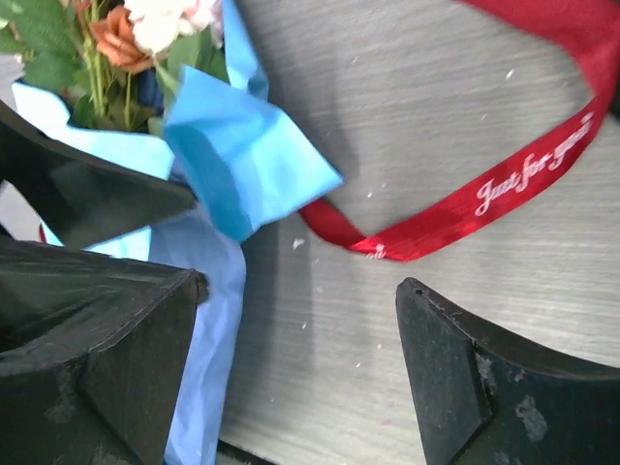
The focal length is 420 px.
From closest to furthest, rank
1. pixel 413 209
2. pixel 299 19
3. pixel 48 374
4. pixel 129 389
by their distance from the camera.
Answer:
pixel 48 374 < pixel 129 389 < pixel 413 209 < pixel 299 19

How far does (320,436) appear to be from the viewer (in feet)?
1.05

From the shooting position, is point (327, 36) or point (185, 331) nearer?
point (185, 331)

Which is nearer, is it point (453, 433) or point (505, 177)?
point (453, 433)

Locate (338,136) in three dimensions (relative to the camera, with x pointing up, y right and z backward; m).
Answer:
(0.065, 0.019, -0.282)

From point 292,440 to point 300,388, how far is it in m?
0.05

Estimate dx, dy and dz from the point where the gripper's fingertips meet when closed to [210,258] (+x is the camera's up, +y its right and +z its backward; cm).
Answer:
(0.1, -5.7, -11.4)

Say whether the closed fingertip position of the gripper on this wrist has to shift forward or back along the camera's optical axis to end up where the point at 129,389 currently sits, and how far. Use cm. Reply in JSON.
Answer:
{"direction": "back", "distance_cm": 5.8}

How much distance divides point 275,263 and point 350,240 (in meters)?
0.07

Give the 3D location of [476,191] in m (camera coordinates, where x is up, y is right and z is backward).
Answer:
(0.023, 0.094, -0.238)

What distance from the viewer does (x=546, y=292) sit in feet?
0.74

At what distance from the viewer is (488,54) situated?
0.743ft

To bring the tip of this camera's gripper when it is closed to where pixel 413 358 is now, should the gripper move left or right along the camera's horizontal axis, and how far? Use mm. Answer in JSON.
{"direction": "right", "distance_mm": 36}

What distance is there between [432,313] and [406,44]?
0.20 meters

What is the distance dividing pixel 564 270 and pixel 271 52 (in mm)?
235

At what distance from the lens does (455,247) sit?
24.9 cm

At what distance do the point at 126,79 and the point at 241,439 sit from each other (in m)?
0.33

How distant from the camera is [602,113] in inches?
7.58

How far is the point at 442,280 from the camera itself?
25.6 centimetres

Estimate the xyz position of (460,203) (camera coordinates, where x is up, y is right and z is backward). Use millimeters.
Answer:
(16, 87, -243)

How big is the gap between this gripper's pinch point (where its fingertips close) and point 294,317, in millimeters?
178

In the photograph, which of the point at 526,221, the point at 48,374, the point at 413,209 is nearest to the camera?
the point at 48,374

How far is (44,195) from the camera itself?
20.9cm

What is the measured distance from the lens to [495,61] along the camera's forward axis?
0.738 feet

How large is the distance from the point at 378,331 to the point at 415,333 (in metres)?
0.17

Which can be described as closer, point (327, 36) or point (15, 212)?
point (327, 36)

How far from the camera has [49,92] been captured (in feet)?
1.21
